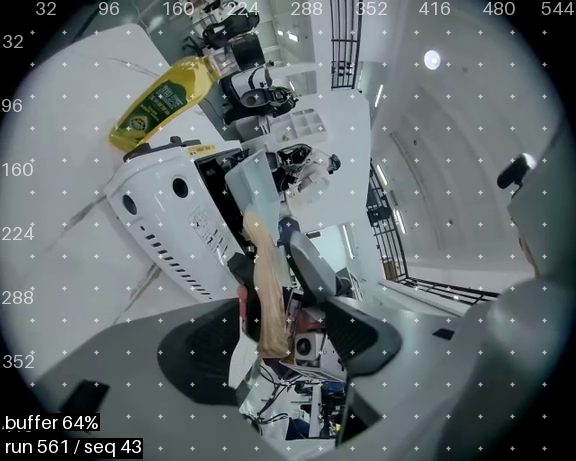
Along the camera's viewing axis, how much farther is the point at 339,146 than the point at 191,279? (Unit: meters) 2.34 m
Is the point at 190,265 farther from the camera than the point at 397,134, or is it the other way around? The point at 397,134
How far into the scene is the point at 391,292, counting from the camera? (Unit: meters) 2.59 m
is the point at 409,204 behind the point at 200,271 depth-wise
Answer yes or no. Yes
